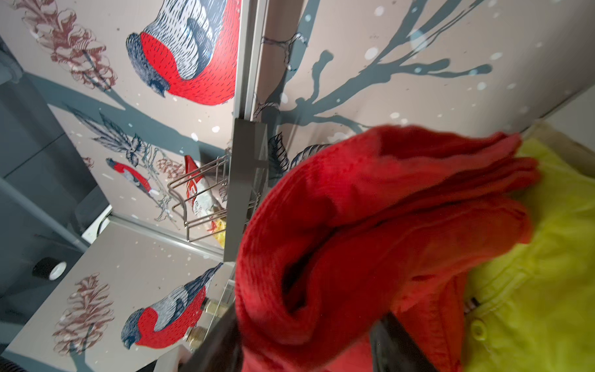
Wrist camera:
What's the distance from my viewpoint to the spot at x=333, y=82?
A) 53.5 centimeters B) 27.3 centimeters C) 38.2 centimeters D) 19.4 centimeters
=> C) 38.2 centimeters
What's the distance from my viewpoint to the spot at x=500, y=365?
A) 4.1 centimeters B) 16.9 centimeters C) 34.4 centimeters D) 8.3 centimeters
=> B) 16.9 centimeters
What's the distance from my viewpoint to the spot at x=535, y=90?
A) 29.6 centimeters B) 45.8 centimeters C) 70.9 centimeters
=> A) 29.6 centimeters
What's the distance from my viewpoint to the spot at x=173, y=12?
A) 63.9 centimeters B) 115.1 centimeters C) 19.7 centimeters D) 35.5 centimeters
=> D) 35.5 centimeters
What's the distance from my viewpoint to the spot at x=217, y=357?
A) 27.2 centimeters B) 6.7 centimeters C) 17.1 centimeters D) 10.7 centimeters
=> B) 6.7 centimeters
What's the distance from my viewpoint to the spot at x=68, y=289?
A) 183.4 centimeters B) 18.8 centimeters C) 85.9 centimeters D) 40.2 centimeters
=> C) 85.9 centimeters
